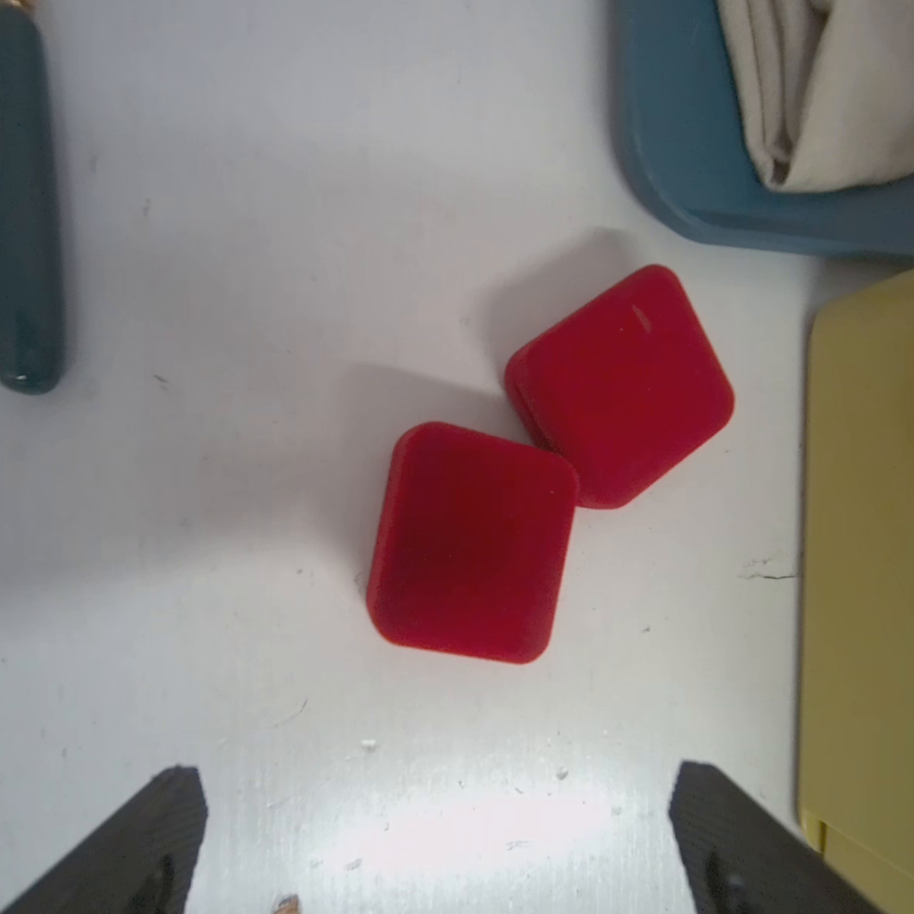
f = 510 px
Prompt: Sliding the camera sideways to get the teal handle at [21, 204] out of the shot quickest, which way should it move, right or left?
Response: right

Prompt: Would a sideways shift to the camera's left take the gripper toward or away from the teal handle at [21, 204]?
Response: toward

